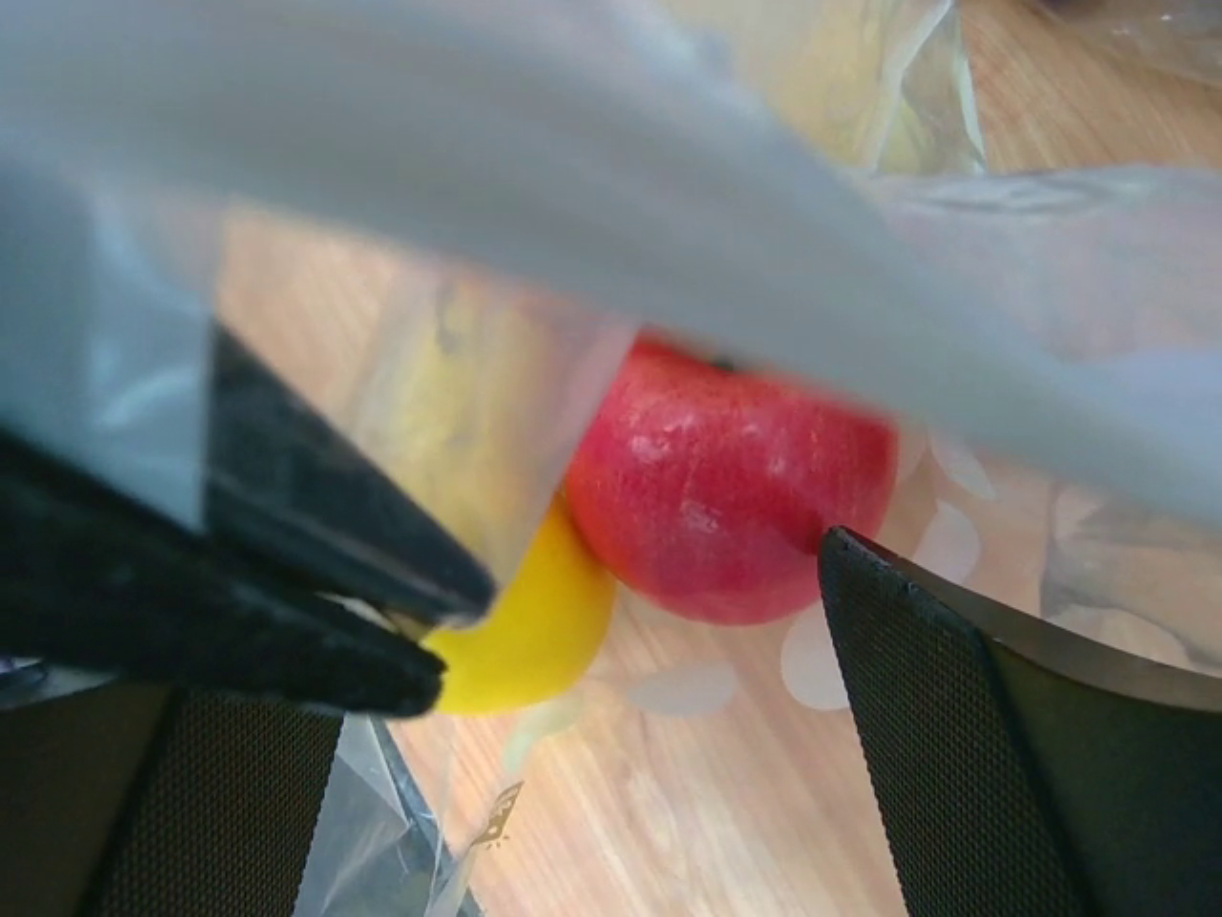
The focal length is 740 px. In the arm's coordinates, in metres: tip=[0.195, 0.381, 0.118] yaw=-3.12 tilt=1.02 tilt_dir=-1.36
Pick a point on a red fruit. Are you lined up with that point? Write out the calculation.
Red fruit: pixel (736, 488)
Going straight down, the gripper lands at: (632, 555)
Gap right in the picture ≈ 0.024 m
Gap up in the picture ≈ 0.015 m
Picture right, in the arm's axes = (cos(yaw), sin(yaw)) = (cos(-3.12), sin(-3.12)) = (-1.000, -0.022)
Picture up, in the arm's axes = (-sin(yaw), cos(yaw)) = (0.022, -1.000)
Move = gap right * picture right + gap up * picture up = 0.024 * (-1.000, -0.022) + 0.015 * (0.022, -1.000) = (-0.024, -0.016) m
Target = tip + move = (0.195, 0.381) + (-0.024, -0.016) = (0.171, 0.365) m
Distance to move = sqrt((-0.024)^2 + (-0.016)^2) = 0.029 m
Lined up (within 0.02 m)? 0.029 >= 0.02, so no
